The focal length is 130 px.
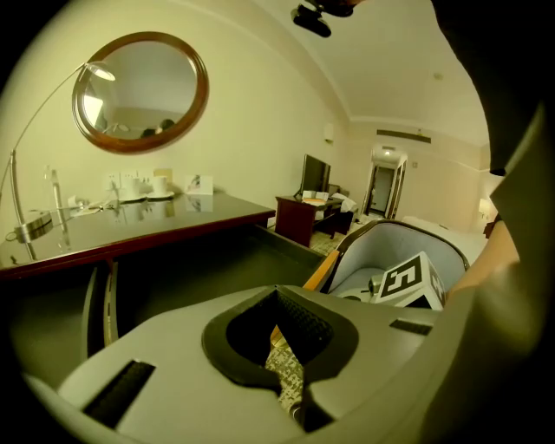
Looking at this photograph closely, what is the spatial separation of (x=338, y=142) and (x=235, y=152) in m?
2.315

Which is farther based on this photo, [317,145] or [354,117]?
[354,117]

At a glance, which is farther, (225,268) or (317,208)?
(317,208)

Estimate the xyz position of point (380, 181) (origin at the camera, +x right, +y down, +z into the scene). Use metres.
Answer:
(3.664, -1.328, 3.745)

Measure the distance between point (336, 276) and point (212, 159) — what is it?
101.4 cm

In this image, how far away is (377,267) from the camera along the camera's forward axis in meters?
0.750

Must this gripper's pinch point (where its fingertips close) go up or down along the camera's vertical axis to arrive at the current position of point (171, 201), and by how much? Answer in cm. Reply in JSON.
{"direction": "up", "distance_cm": 13.5}

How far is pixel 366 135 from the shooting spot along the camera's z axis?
98.66 inches

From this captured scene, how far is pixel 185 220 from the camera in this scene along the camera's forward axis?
0.332 meters

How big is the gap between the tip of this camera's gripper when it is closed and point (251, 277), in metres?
0.220

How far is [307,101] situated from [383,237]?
5.567 feet

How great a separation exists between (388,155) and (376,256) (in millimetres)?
3916

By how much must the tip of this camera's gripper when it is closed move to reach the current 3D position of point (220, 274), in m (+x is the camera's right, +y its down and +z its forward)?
(-0.140, 0.081, 0.185)

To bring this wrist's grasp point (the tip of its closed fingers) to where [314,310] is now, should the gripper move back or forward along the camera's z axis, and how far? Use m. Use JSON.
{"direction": "back", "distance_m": 0.044}

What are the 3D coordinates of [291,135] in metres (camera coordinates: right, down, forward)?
(0.183, -0.902, 1.258)

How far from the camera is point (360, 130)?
2.534 m

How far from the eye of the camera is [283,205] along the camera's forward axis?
1.304 m

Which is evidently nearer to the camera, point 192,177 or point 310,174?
point 192,177

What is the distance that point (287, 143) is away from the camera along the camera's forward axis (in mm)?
1247

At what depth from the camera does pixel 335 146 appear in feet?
7.060

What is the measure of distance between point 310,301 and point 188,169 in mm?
896

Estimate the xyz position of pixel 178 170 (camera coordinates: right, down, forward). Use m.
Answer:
(-0.566, -0.291, 0.643)

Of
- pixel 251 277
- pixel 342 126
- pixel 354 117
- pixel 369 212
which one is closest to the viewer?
pixel 251 277

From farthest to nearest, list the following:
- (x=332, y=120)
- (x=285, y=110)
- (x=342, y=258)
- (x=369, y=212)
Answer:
(x=369, y=212) > (x=332, y=120) > (x=285, y=110) > (x=342, y=258)

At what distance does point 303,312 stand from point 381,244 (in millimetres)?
967

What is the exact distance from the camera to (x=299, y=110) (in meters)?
1.226

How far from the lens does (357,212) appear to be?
2.878 meters
